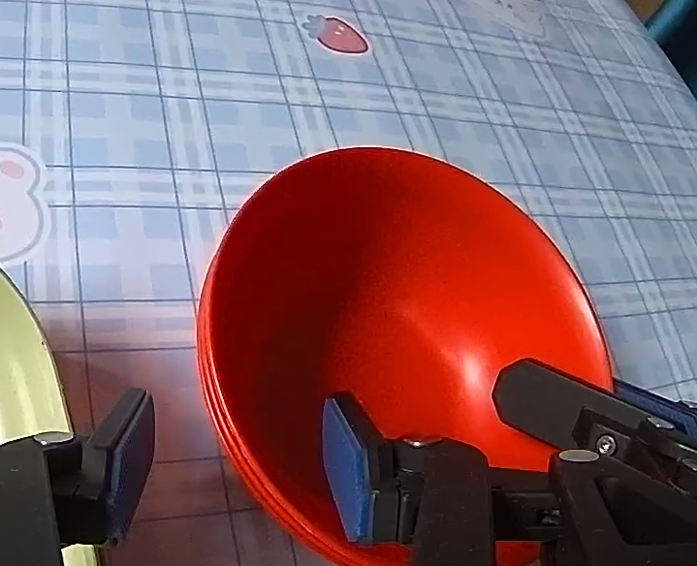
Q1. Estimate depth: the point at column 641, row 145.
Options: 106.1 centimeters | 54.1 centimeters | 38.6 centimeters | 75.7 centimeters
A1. 38.6 centimeters

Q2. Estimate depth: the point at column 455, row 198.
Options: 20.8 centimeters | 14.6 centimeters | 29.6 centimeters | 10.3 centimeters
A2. 20.8 centimeters

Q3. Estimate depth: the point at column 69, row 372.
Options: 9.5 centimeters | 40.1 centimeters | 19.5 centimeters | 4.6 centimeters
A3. 19.5 centimeters

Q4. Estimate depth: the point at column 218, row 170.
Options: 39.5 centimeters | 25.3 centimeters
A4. 25.3 centimeters

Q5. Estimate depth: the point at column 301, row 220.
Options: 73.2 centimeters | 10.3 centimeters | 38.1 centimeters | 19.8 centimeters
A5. 19.8 centimeters

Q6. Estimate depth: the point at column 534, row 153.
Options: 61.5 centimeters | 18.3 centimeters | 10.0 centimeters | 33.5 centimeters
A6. 33.5 centimeters

